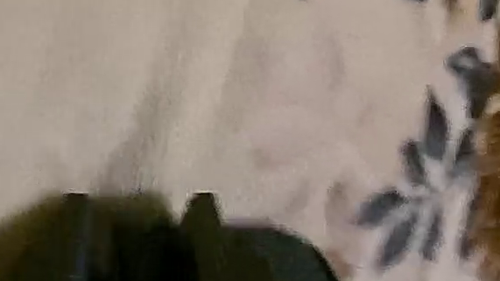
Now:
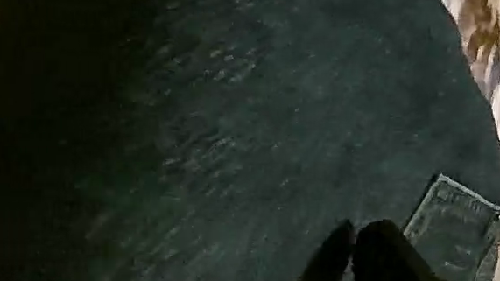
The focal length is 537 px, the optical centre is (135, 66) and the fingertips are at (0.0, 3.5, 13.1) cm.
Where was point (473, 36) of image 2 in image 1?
[499, 269]
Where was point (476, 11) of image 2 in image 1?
out of view
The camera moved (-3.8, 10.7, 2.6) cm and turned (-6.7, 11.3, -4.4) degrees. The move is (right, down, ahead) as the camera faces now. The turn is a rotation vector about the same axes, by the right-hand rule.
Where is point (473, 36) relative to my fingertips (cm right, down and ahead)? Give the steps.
In image 1: (499, 269)
Lens distortion: too large to triangulate
Depth ≈ 23.3 cm
Right of the camera ≈ 17.2 cm
Down from the camera ≈ -1.5 cm
From the fingertips = (right, down, depth) − fingertips = (17.2, -1.5, 23.3) − (0.0, 3.5, 13.1) = (17.2, -5.0, 10.2) cm
If I closed now, would that point be between the fingertips? no
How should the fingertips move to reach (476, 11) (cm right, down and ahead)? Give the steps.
In image 1: out of view, so can't triangulate
Depth ≈ 23.2 cm
Right of the camera ≈ 17.4 cm
Down from the camera ≈ -2.8 cm
From the fingertips = (right, down, depth) − fingertips = (17.4, -2.8, 23.2) − (0.0, 3.5, 13.1) = (17.4, -6.3, 10.1) cm
If I closed now, would that point be between the fingertips? no
